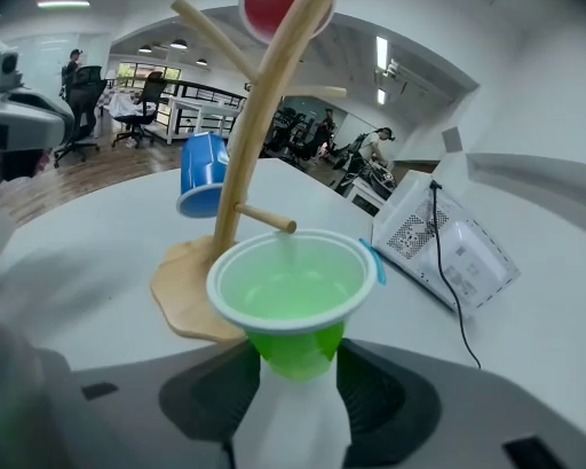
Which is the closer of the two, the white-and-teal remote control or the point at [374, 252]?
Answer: I'd need a view that shows the white-and-teal remote control, and this one doesn't.
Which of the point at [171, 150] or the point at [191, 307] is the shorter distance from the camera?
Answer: From the camera's viewpoint, the closer of the point at [171, 150] and the point at [191, 307] is the point at [191, 307].
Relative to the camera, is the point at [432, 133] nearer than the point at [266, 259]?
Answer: No.
